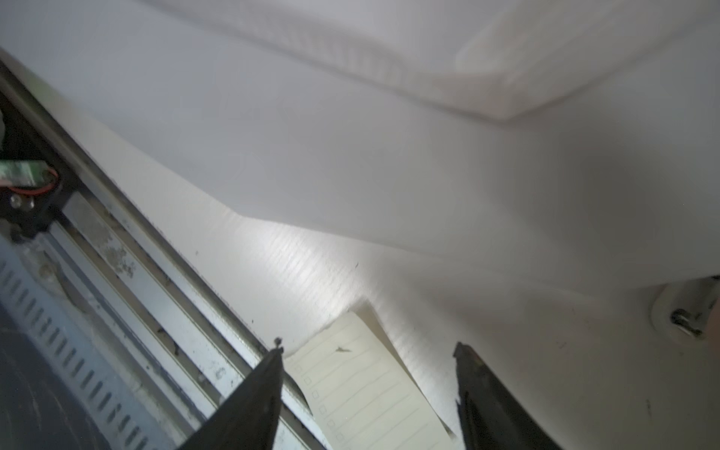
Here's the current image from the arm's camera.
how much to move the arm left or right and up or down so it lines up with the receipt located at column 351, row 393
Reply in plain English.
About 0.4 inches to the left and 3.6 inches down.
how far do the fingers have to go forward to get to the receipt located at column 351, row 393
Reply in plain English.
Still 1.7 inches.
